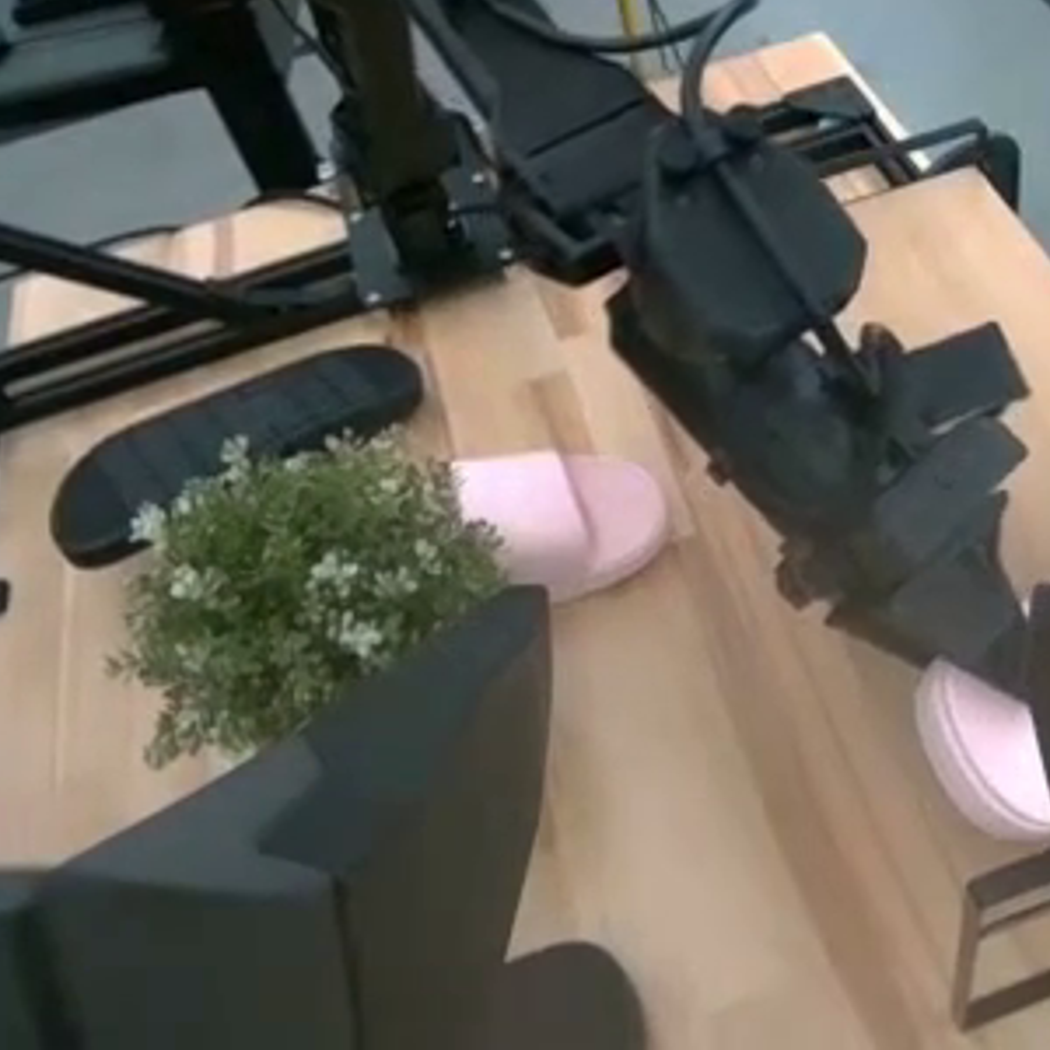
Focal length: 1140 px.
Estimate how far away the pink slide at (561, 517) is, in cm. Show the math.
Physical size: about 9.2 cm
Edge pixels: (561, 456), (561, 600)
Size in pixels = 600 - 456 = 144 px
Depth = focal length * physical size / size in pixels = 1140 * 9.2 / 144 = 72.8 cm
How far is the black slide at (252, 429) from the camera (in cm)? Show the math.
Physical size: about 25.1 cm
Edge pixels: (53, 528), (402, 356)
Size in pixels = sqrt((402 - 53)^2 + (528 - 356)^2) = 389 px
Depth = focal length * physical size / size in pixels = 1140 * 25.1 / 389 = 73.6 cm
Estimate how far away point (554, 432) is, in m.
0.796
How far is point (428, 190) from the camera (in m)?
0.866
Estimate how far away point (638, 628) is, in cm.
68.7
